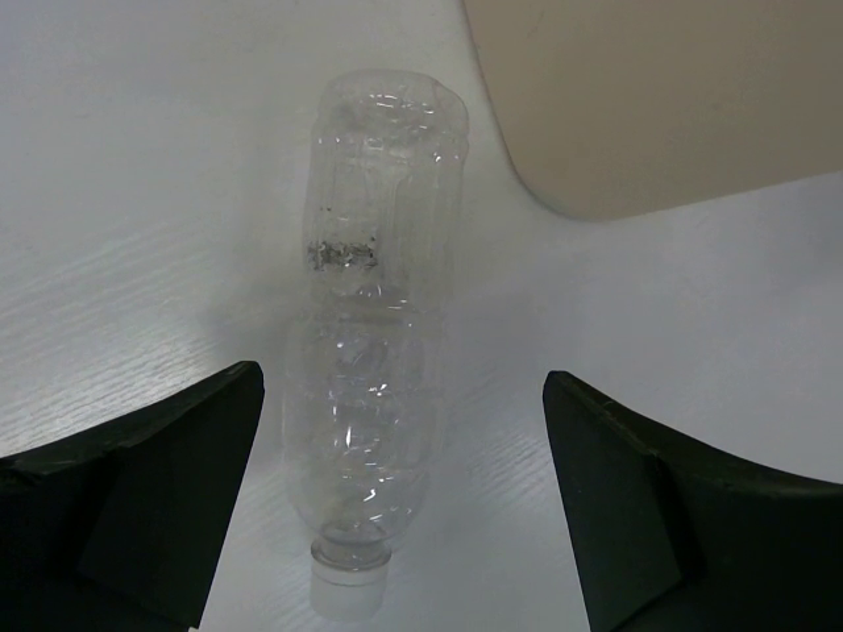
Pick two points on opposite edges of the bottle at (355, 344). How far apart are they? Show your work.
Physical size ≈ 7.0 cm
Edges: (290, 338), (440, 352)
Size in the image = sqrt((440 - 290)^2 + (352 - 338)^2) = 151 px
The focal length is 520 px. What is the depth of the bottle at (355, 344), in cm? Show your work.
Distance = focal length * physical size / size in the image = 520 * 7.0 / 151 = 24.1 cm
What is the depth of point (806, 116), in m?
0.309
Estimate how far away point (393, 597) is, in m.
0.244
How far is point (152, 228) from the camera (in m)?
0.220
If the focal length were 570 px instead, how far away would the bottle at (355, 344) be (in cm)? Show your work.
Distance = focal length * physical size / size in the image = 570 * 7.0 / 151 = 26.4 cm
